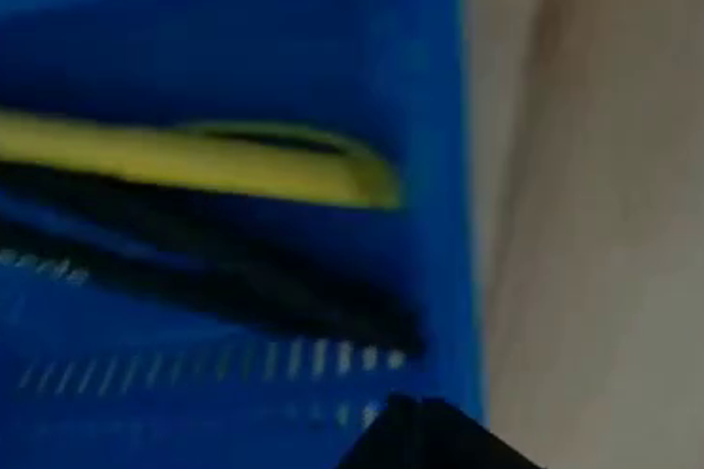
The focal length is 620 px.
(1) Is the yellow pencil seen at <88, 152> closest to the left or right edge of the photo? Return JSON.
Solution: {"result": "left"}
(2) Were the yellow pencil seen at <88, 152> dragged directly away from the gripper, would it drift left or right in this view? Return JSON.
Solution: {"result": "left"}
